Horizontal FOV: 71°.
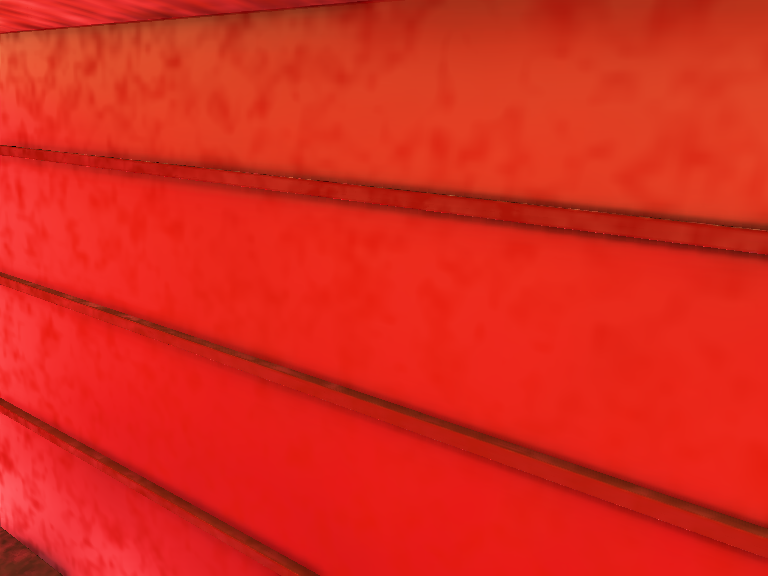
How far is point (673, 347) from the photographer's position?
1.379ft

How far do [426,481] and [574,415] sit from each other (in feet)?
0.57

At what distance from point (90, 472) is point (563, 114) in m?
0.90

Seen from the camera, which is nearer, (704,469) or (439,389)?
(704,469)

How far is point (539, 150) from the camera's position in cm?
45.1

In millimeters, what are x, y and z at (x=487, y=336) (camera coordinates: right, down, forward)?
(96, 45, 498)

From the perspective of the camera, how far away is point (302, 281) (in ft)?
1.98

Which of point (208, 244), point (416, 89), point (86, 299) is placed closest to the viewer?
point (416, 89)

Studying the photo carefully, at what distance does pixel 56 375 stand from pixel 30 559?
38.6cm

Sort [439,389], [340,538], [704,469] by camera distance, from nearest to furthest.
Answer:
[704,469], [439,389], [340,538]

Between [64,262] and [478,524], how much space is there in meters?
0.72

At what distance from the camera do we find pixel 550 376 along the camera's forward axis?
0.47m

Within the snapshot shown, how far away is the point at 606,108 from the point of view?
421mm

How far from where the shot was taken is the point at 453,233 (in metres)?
0.50

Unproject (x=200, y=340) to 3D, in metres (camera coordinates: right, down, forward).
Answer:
(-0.238, 0.068, 0.698)

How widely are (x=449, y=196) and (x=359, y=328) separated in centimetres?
17.6

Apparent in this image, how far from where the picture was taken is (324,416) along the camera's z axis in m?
0.61

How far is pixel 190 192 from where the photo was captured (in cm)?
67.4

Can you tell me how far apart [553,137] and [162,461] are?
0.69 meters

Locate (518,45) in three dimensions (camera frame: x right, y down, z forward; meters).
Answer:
(0.112, -0.202, 0.448)

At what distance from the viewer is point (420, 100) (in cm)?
49.9

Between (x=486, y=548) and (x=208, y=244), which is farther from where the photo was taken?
(x=208, y=244)

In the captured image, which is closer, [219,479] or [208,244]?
[208,244]
